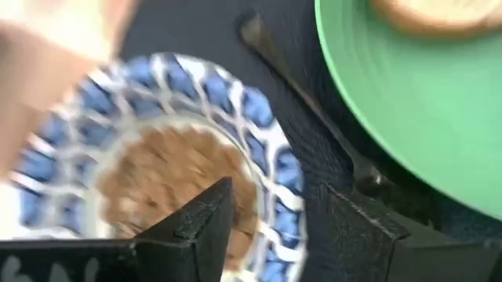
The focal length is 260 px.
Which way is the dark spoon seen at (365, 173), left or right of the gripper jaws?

Right, as far as I can tell.

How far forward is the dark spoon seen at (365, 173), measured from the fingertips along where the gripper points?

About 1.6 inches along the axis.

